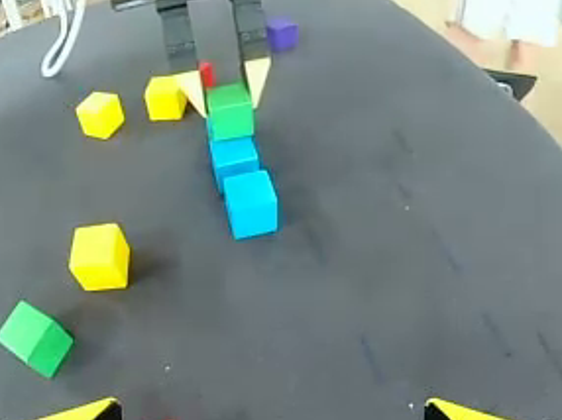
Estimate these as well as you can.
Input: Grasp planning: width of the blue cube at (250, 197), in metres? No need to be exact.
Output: ~0.03 metres
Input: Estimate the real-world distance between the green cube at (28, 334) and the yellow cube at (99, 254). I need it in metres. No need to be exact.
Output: ~0.06 metres
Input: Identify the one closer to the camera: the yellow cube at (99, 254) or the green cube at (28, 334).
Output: the green cube
